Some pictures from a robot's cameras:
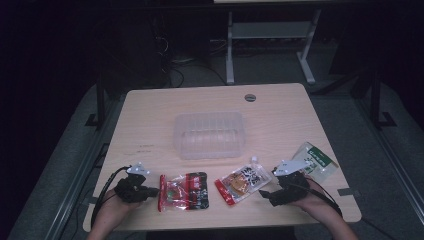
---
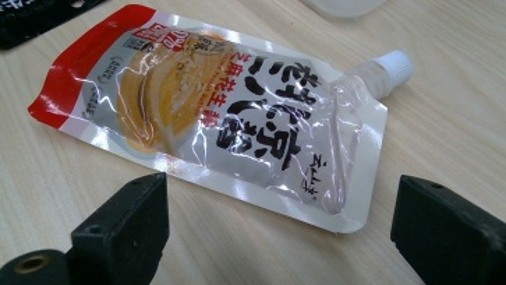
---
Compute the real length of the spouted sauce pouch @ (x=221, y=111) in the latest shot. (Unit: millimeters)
162 mm
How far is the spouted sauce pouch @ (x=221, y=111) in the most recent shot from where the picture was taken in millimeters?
138 mm
